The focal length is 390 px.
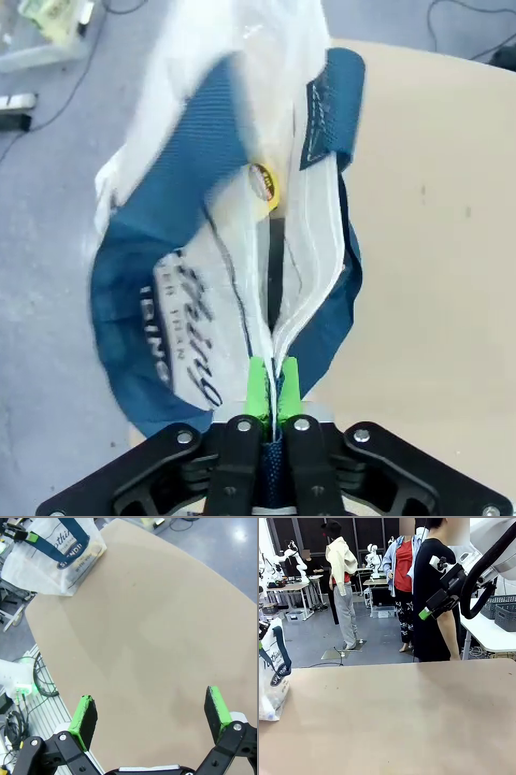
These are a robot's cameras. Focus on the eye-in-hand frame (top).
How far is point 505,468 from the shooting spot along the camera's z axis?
401 millimetres

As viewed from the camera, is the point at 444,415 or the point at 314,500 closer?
the point at 314,500

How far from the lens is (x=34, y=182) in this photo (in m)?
1.360

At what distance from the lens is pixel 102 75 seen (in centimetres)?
135.1

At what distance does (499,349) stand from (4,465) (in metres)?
1.937

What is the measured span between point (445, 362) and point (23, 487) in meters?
1.846

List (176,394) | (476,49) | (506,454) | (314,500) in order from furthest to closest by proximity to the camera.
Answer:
(476,49)
(506,454)
(176,394)
(314,500)

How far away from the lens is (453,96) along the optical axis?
16.54 inches

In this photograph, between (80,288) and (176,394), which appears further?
(80,288)

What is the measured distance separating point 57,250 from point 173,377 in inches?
54.29

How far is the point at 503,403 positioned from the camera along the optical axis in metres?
0.405

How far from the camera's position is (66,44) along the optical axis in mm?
1254

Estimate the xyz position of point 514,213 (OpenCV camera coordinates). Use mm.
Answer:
(320, -58, 413)

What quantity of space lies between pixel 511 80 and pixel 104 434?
5.244 feet

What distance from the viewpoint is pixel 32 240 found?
4.457 feet

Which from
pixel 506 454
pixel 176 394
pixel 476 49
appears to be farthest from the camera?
pixel 476 49

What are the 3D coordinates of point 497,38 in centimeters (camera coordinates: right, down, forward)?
(97.9, -92.3, 121.9)

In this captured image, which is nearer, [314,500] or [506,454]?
[314,500]

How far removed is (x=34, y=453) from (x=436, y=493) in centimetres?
179.6

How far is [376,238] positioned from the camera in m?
0.422

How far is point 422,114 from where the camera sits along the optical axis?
422mm

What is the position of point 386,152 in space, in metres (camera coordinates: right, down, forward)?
(0.148, -0.123, 0.423)

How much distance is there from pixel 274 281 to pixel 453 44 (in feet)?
5.114
